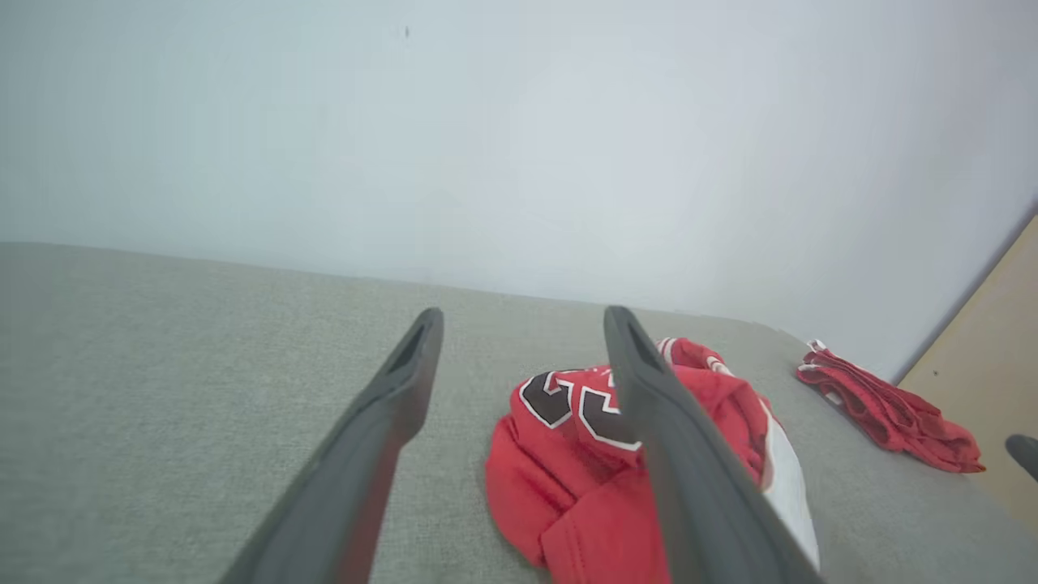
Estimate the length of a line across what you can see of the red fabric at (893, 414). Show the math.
Physical size ≈ 6.3 cm
Endpoints: (878, 443), (906, 391)
Size in pixels = √((906 - 878)² + (443 - 391)²) = 59 px
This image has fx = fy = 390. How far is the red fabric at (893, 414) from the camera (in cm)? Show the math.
Distance from the camera = focal length × physical size / size in pixels = 390 × 6.3 / 59 = 41.6 cm
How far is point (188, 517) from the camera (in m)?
0.178
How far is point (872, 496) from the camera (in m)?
0.329
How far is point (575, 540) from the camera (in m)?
0.194
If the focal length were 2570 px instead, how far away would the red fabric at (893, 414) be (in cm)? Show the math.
Distance from the camera = focal length × physical size / size in pixels = 2570 × 6.3 / 59 = 274.4 cm
